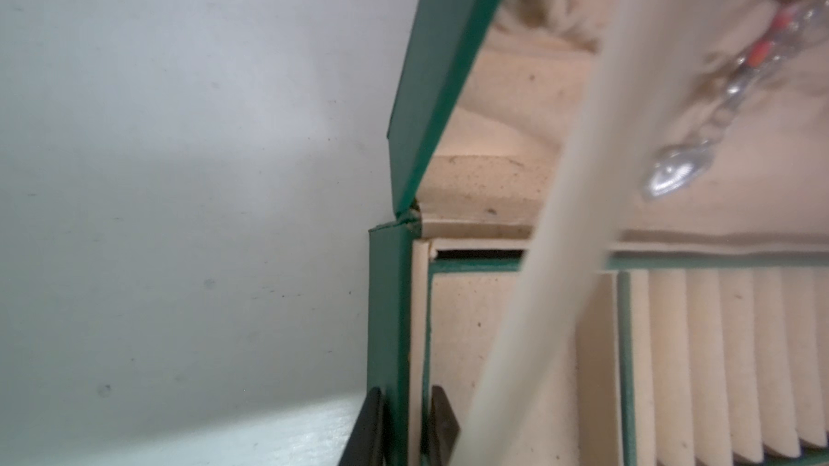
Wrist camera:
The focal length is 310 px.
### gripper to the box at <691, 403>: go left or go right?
Right.

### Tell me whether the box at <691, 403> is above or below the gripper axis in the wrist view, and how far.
3.1cm down.

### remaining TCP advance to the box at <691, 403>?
2.1cm.

